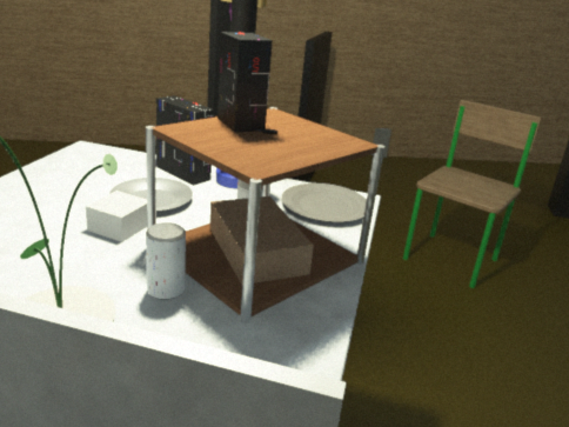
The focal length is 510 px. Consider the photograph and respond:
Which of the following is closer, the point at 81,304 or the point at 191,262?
the point at 81,304

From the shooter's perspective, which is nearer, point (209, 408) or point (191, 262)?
point (209, 408)

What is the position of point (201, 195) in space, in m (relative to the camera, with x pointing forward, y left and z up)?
(1.287, 0.210, 0.045)

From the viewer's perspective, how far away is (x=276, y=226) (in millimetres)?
1007

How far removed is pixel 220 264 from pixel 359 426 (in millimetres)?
1103

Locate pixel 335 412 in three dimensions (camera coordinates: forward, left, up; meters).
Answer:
(0.438, -0.043, -0.168)

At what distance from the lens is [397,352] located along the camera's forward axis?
2.163 metres

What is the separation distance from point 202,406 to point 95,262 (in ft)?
1.899

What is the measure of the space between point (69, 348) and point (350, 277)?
0.621 m

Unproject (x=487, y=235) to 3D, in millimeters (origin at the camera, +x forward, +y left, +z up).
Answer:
(2528, -1003, -110)

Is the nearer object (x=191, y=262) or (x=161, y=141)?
(x=191, y=262)

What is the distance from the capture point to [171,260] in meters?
0.854

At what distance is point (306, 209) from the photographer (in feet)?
4.132

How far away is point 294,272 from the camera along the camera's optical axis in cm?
96.5

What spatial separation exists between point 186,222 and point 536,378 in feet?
5.561

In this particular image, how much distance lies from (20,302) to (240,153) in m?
0.436

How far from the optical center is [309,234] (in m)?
1.128

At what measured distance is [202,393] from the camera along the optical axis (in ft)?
1.540

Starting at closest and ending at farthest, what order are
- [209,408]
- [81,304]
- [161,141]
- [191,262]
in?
[209,408] → [81,304] → [191,262] → [161,141]

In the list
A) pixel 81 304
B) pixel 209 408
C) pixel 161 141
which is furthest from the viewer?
pixel 161 141

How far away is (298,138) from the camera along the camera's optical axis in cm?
95.4

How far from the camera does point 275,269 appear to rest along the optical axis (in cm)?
94.5

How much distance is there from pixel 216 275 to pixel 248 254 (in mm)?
176
